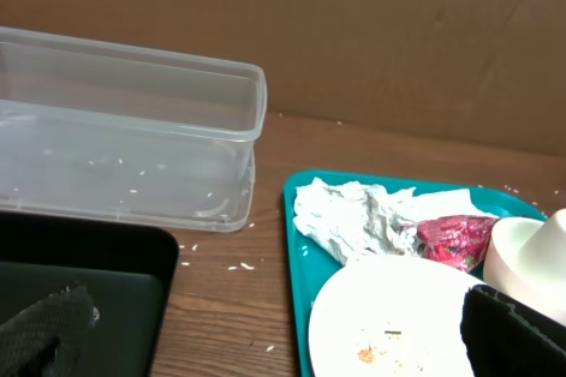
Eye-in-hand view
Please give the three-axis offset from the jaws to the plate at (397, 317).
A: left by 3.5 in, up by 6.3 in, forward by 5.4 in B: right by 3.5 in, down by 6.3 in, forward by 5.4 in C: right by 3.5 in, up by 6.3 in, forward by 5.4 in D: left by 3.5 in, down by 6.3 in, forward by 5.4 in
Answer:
B
